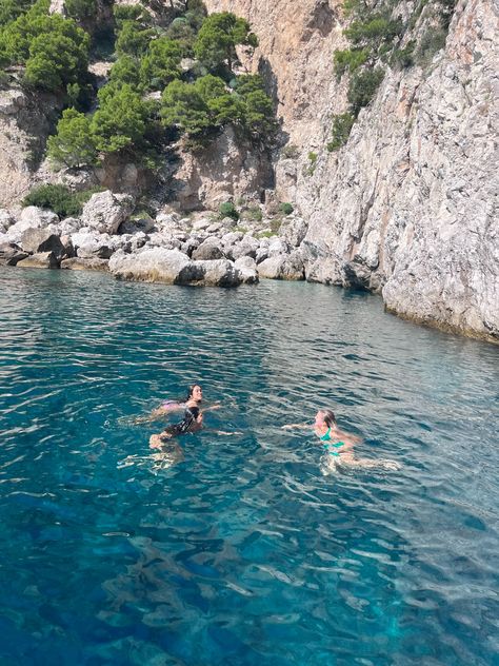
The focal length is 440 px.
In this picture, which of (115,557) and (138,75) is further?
(138,75)

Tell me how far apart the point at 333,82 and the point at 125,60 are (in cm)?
3371

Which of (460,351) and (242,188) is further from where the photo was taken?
(242,188)

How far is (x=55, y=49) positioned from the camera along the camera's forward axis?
65.9 metres

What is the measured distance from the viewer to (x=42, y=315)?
20.3 metres

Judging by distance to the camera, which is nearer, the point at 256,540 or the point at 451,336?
the point at 256,540

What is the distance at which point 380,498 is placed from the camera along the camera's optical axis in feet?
23.7

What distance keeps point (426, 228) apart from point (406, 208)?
514cm

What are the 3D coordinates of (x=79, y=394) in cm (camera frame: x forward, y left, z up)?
(1126, 432, -157)

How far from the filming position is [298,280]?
49.1 meters

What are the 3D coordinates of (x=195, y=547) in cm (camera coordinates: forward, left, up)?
(584, 72, -283)

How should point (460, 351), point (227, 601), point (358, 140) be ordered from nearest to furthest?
point (227, 601) → point (460, 351) → point (358, 140)

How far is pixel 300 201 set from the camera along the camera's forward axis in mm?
61469

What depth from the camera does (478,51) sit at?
25.0m

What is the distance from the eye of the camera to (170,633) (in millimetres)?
4520

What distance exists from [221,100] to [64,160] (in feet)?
81.5

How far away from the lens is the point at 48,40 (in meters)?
65.6

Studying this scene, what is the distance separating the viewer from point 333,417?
938 cm

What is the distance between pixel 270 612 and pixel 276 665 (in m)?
0.65

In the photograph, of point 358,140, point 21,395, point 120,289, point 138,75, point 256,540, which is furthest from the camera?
point 138,75

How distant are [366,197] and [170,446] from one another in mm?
36180

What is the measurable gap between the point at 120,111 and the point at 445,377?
6277 cm

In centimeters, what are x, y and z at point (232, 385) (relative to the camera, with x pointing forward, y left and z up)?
(1291, 51, -152)
